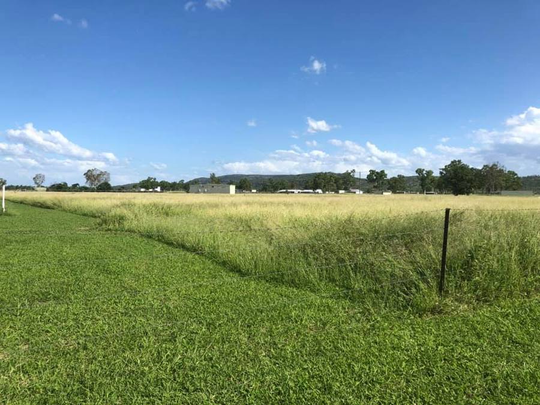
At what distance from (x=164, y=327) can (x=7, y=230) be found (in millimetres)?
13071

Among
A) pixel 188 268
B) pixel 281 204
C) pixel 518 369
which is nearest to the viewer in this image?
pixel 518 369

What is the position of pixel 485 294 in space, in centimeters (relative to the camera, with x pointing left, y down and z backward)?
(-321, 137, -468)

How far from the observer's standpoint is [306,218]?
37.4ft

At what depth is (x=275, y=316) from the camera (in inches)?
163

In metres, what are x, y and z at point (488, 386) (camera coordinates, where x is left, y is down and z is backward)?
(-1.87, 1.57, -2.68)

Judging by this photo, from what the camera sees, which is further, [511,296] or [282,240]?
[282,240]

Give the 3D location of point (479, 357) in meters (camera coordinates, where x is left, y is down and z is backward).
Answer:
(-2.08, 1.54, -3.12)

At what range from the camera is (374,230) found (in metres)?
6.81

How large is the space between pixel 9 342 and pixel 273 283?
3.71 metres

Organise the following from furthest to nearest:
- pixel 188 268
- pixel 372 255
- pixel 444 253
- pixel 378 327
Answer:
1. pixel 188 268
2. pixel 372 255
3. pixel 444 253
4. pixel 378 327

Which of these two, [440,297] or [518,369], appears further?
[440,297]

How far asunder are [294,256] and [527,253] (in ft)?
13.2

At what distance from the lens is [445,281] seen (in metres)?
4.73

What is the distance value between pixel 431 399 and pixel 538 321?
2.52 m

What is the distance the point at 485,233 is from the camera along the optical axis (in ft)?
18.1

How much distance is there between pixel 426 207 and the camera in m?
17.8

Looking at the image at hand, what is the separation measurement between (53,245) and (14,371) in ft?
25.8

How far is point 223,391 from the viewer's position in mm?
2602

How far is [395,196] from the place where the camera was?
48.8 m

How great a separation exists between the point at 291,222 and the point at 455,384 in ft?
27.1

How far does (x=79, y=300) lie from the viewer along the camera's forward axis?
4793 millimetres

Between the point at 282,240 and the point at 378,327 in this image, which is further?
the point at 282,240
